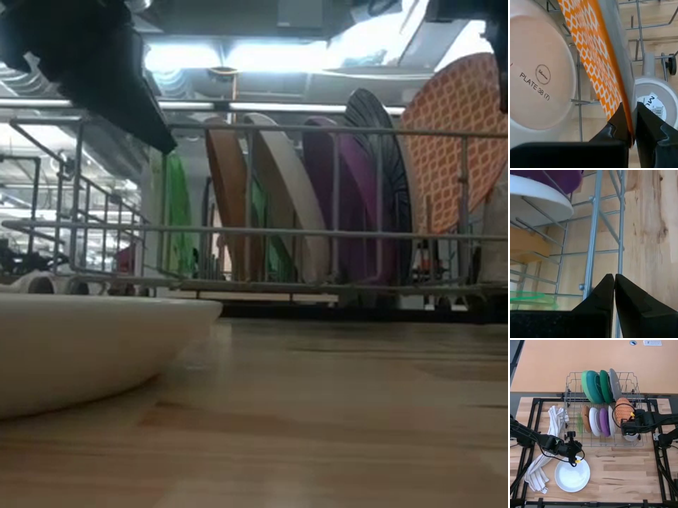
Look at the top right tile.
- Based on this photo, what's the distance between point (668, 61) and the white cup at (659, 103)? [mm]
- 152 mm
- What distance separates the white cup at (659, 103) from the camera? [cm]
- 19.0 cm
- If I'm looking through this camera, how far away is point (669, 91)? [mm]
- 189 mm
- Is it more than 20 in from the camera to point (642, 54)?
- Nope
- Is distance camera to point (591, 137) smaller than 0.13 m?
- Nope
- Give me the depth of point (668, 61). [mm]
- 301 mm
